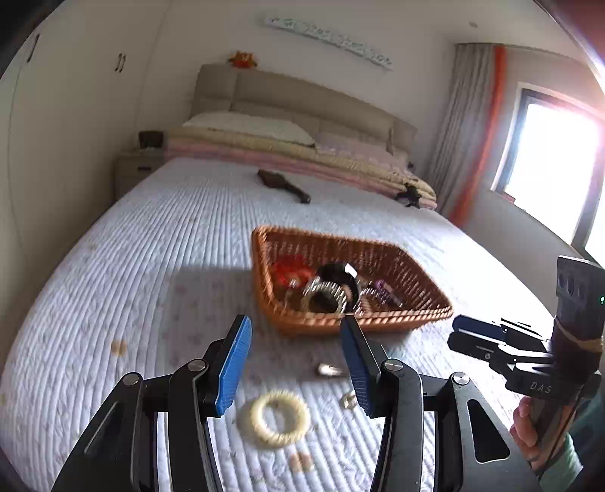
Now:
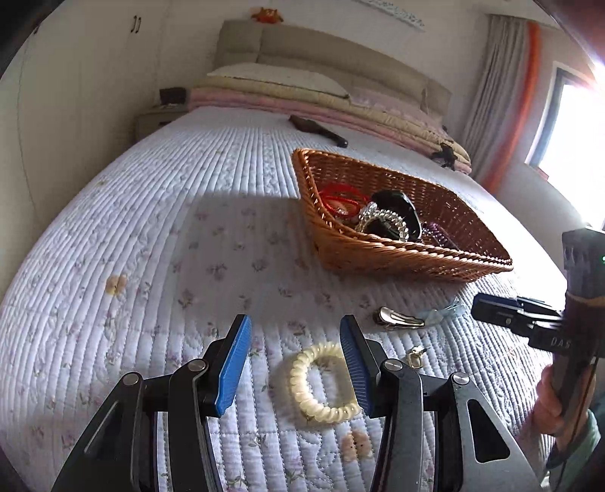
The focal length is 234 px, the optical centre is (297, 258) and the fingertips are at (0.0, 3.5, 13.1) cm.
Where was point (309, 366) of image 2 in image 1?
[264, 406]
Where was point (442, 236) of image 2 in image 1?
[385, 293]
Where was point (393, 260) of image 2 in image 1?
[328, 329]
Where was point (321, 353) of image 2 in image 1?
[273, 397]
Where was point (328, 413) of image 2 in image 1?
[277, 438]
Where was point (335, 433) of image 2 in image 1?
[285, 452]
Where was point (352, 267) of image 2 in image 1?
[297, 334]
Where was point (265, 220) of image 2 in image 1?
[231, 292]
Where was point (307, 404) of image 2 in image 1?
[263, 432]
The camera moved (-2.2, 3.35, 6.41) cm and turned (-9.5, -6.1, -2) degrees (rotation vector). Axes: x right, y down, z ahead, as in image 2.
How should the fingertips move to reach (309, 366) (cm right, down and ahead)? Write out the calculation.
Match in image 1: (264, 406)
Lens distortion: too large to triangulate
Estimated depth ≈ 14.2 cm
Right of the camera ≈ 0.8 cm
Down from the camera ≈ 7.1 cm
Offset = (right, down, depth) − fingertips = (0.8, 7.1, 14.2) − (0.0, 3.5, 13.1) = (0.8, 3.6, 1.1) cm
If I closed now, would that point be between the fingertips? no
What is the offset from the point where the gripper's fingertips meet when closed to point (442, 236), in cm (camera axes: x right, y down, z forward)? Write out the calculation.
Match in image 1: (385, 293)
Lens distortion: too large to triangulate
Estimated depth ≈ 26.8 cm
Right of the camera ≈ 19.3 cm
Down from the camera ≈ -3.0 cm
Offset = (right, down, depth) − fingertips = (19.3, -3.0, 26.8) − (0.0, 3.5, 13.1) = (19.3, -6.5, 13.7) cm
If I closed now, would that point be between the fingertips? no
